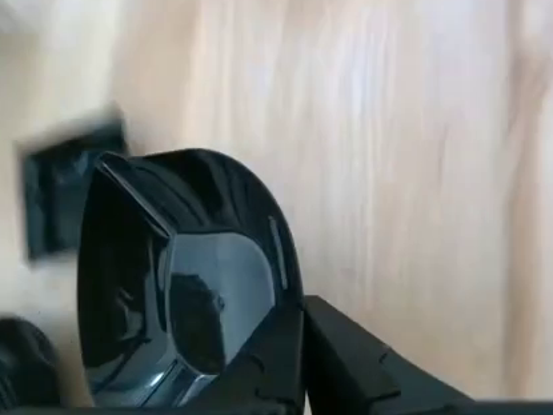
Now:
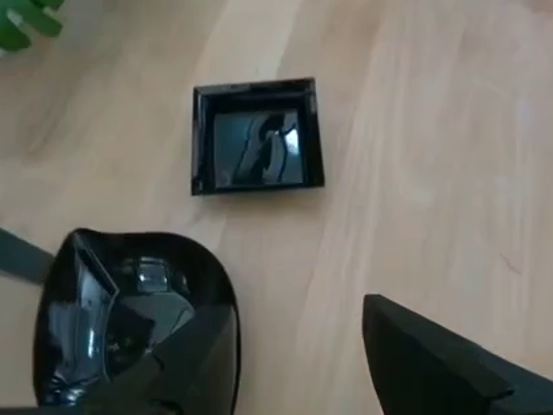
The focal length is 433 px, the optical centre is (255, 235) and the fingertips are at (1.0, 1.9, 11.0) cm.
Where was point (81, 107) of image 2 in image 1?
out of view
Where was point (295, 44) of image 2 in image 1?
[120, 53]
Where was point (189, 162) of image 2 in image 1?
[23, 231]
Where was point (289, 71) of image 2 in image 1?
[117, 89]
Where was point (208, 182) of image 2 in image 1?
[53, 240]
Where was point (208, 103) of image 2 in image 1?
[37, 163]
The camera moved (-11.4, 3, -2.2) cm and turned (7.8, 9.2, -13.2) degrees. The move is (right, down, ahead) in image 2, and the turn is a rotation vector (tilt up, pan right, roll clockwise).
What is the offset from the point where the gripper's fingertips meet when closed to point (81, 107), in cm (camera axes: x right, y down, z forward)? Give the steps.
Match in image 1: out of view, so can't triangulate
Depth by eye ≈ 24.7 cm
Right of the camera = (x - centre x) × depth / focal length = (81 - 255) × 24.7 / 433 = -9.9 cm
Down from the camera = (y - centre y) × depth / focal length = (107 - 235) × 24.7 / 433 = -7.3 cm
From the fingertips = (right, down, depth) - fingertips = (-9.9, -7.3, 24.7) - (1.0, 1.9, 11.0) = (-10.9, -9.2, 13.7) cm
Would the fingertips close on that exact spot? no
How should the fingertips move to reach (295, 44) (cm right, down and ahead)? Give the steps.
Match in image 1: (120, 53)
Lens distortion: small
Without the rotation = (120, 53) rotated by (-7.8, -9.2, 13.2) degrees = (89, 77)
Parallax in x = 89 - 295 = -206 px
Pixels from centre = 89 - 255 = -166 px
Depth = (focal length × move right - pixels from centre × move ahead) / parallax = (433 × (-11.4) - (-166) × (-2.2)) / (-206) = (-4936.2 - 365.2) / (-206) = -5301.4 / (-206) = 25.7 cm
Right of the camera = (x - centre x) × depth / focal length = (295 - 255) × 25.7 / 433 = 2.4 cm
Down from the camera = (y - centre y) × depth / focal length = (44 - 235) × 25.7 / 433 = -11.3 cm
From the fingertips = (right, down, depth) - fingertips = (2.4, -11.3, 25.7) - (1.0, 1.9, 11.0) = (1.4, -13.2, 14.7) cm
Would the fingertips close on that exact spot? no
